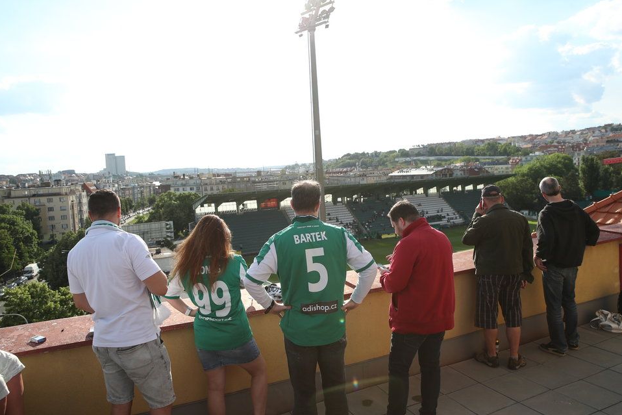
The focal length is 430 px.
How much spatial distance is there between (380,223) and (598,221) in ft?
134

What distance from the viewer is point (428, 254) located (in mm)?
2177

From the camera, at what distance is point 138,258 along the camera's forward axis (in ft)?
6.05

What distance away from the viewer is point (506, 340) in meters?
3.32

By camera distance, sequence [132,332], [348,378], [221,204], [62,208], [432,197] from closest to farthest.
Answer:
[132,332]
[348,378]
[221,204]
[432,197]
[62,208]

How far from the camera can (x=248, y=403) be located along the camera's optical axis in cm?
252

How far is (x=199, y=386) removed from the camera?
241 cm

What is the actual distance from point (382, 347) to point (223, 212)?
45.3 metres

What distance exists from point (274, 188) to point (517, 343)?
131ft

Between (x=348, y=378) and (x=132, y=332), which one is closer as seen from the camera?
(x=132, y=332)

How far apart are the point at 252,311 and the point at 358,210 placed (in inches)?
1876

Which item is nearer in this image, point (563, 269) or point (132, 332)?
point (132, 332)

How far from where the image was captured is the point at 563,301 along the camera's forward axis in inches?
128

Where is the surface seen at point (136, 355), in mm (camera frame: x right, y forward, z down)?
(-765, 1883, 650)

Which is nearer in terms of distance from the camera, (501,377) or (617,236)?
(501,377)

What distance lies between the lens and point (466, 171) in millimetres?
66421

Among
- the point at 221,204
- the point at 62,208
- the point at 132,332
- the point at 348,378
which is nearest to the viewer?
the point at 132,332

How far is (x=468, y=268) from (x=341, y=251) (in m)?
1.48

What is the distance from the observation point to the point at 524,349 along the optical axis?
10.8 ft

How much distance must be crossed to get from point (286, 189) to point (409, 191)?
22.1 m

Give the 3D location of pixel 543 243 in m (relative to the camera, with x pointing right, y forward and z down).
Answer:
(1.72, 3.12, 0.26)

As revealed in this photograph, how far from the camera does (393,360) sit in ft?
7.65

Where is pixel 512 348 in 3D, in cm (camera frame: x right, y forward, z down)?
(142, 297, 99)
